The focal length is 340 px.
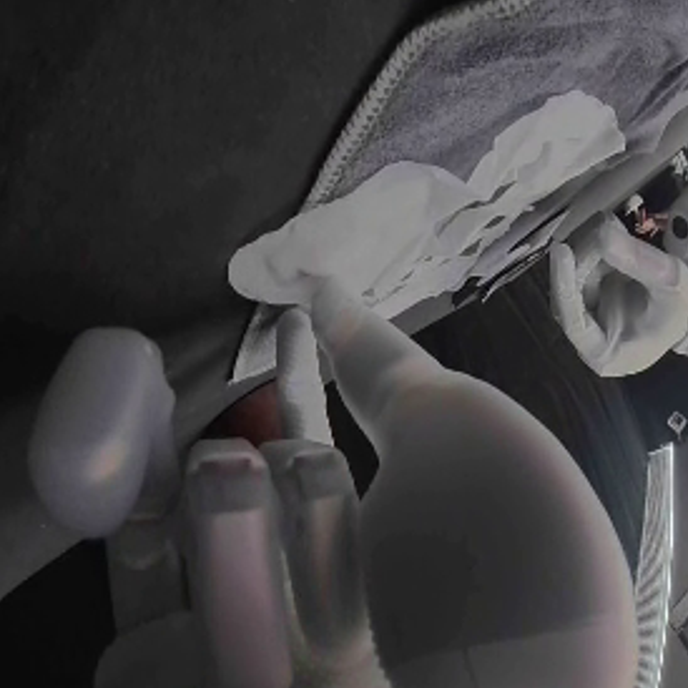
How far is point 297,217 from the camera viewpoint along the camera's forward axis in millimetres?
97

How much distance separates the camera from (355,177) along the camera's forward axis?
94 mm

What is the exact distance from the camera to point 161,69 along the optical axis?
0.042m

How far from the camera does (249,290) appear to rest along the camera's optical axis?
113 mm

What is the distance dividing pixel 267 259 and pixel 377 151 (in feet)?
0.138

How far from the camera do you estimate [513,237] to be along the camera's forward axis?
0.300m

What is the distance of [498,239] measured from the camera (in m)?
0.276

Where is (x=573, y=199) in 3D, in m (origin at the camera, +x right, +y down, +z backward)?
(0.255, -0.141, -0.321)

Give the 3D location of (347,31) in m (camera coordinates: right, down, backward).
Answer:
(0.000, -0.047, -0.055)

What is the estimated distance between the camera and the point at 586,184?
285 millimetres

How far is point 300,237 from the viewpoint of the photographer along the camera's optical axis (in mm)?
104
